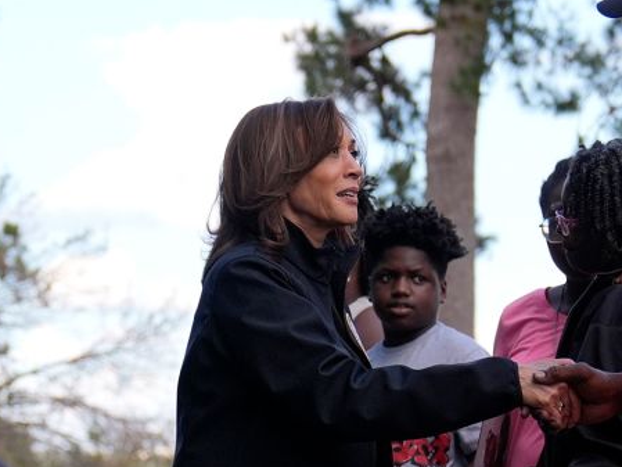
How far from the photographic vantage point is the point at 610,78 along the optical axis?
1253cm

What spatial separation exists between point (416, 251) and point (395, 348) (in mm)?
308

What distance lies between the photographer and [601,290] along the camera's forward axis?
4176mm

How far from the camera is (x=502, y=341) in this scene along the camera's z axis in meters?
5.13

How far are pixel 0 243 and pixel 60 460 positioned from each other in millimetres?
2984

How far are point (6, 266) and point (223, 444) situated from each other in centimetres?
2030

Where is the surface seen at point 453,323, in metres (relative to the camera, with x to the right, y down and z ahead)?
(1.01, 0.65, 13.11)

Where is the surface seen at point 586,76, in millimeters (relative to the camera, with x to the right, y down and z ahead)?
(1865, -1065, 12624)

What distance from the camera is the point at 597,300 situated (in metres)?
4.15

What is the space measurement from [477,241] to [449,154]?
2.42ft

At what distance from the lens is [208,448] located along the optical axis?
3.82 metres

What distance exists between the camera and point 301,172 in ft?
13.2

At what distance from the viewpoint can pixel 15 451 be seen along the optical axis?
23767mm

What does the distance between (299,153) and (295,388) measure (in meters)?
0.61

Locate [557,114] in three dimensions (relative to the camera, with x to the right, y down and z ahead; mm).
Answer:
(1680, -815, 12685)

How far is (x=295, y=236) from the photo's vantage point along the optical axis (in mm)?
4029

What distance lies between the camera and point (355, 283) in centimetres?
637

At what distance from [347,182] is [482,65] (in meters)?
8.89
